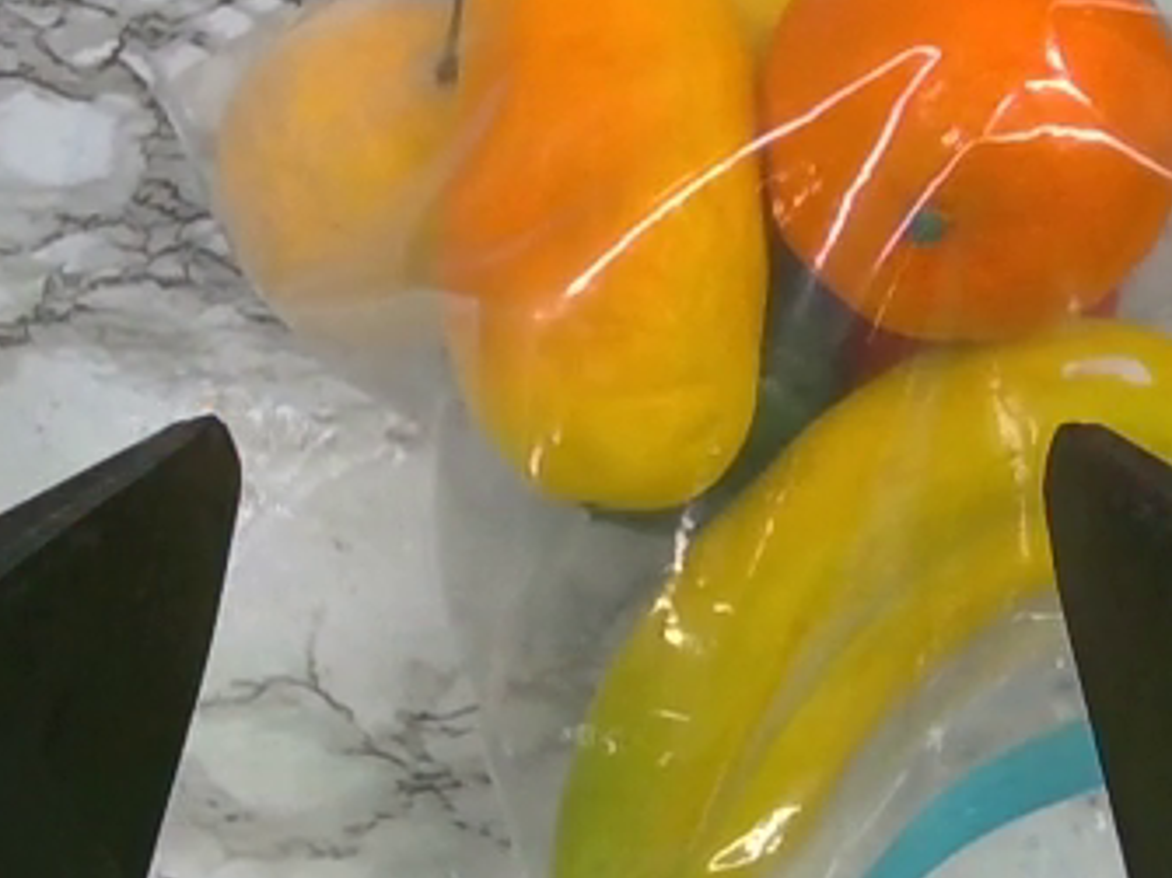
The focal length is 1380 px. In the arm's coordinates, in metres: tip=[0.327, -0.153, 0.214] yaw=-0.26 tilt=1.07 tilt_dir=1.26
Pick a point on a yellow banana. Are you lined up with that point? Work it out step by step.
Yellow banana: at (764, 820)
Where the gripper would land if lowered vertically: (614, 485)
Offset right in the picture ≈ 0.028 m
Offset up in the picture ≈ -0.057 m
Picture right, in the arm's axes = (cos(yaw), sin(yaw)) = (cos(-0.26), sin(-0.26)) = (0.966, -0.257)
Picture up, in the arm's axes = (-sin(yaw), cos(yaw)) = (0.257, 0.966)
Move = offset right × picture right + offset up × picture up = 0.028 × (0.966, -0.257) + (-0.057) × (0.257, 0.966) = (0.012, -0.062) m
Target = tip + move = (0.327, -0.153) + (0.012, -0.062) = (0.339, -0.215) m
Length of the move = √(0.012² + (-0.062)²) = 0.063 m
Lined up (within 0.02 m)? 0.063 ≥ 0.02, so no
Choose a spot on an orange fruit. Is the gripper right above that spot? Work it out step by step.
Orange fruit: at (974, 85)
Where the gripper would land if lowered vertically: (614, 485)
Offset right in the picture ≈ 0.052 m
Offset up in the picture ≈ 0.059 m
Picture right, in the arm's axes = (cos(yaw), sin(yaw)) = (cos(-0.26), sin(-0.26)) = (0.966, -0.257)
Picture up, in the arm's axes = (-sin(yaw), cos(yaw)) = (0.257, 0.966)
Move = offset right × picture right + offset up × picture up = 0.052 × (0.966, -0.257) + 0.059 × (0.257, 0.966) = (0.065, 0.044) m
Target = tip + move = (0.327, -0.153) + (0.065, 0.044) = (0.392, -0.109) m
Length of the move = √(0.065² + 0.044²) = 0.078 m
Lined up (within 0.02 m)? 0.078 ≥ 0.02, so no
